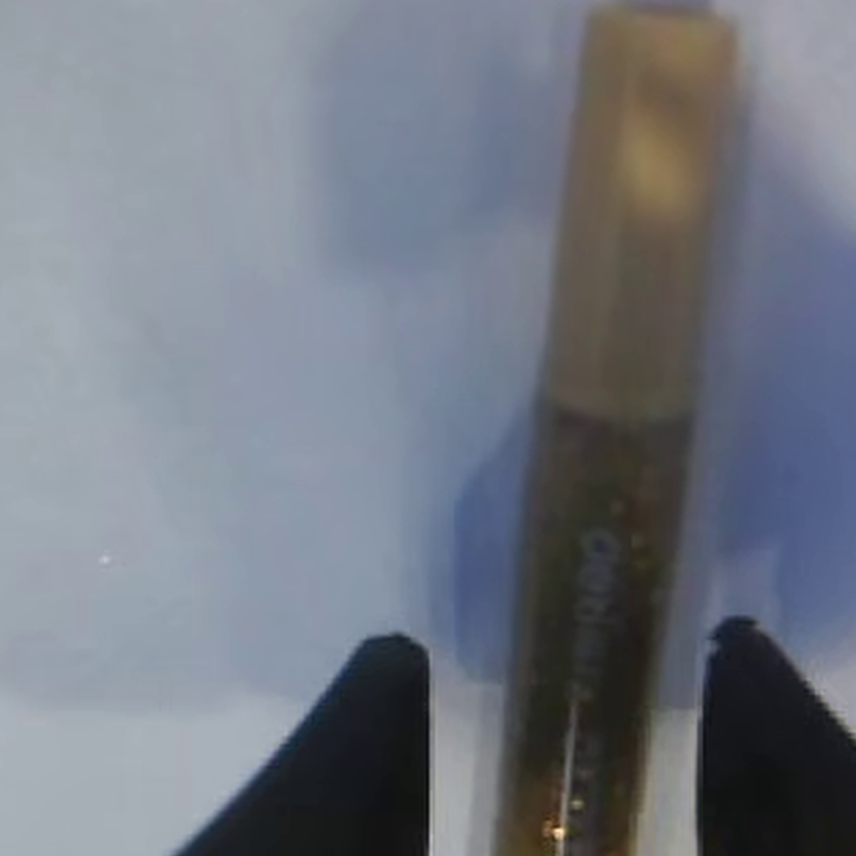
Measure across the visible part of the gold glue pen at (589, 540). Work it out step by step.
Physical span ≈ 1.4 cm
Opposite edges: (523, 532), (680, 553)
Span in the image = √((680 - 523)² + (553 - 532)²) = 158 px
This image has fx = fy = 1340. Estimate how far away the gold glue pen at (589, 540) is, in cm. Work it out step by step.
Distance from the camera = focal length × physical span / span in the image = 1340 × 1.4 / 158 = 11.9 cm
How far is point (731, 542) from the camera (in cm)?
12.7
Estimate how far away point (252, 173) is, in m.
0.115
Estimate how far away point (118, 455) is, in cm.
12.4
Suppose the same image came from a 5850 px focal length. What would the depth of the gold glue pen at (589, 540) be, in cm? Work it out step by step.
Distance from the camera = focal length × physical span / span in the image = 5850 × 1.4 / 158 = 51.8 cm
